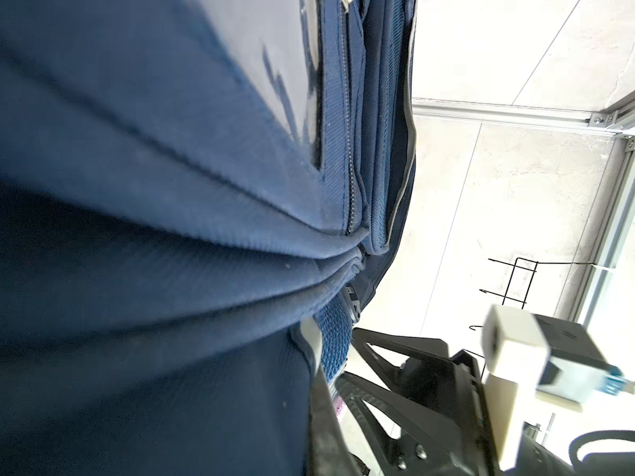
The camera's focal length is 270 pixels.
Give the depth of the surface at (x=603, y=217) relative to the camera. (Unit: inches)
24.8 inches

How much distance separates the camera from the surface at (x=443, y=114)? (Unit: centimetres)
72.2 centimetres

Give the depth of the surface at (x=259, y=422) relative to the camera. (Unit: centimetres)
6.6 centimetres

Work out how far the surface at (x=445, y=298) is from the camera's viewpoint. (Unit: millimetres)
760 millimetres

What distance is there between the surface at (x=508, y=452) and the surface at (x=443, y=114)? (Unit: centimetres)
73.4 centimetres

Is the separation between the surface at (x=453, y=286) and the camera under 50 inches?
yep

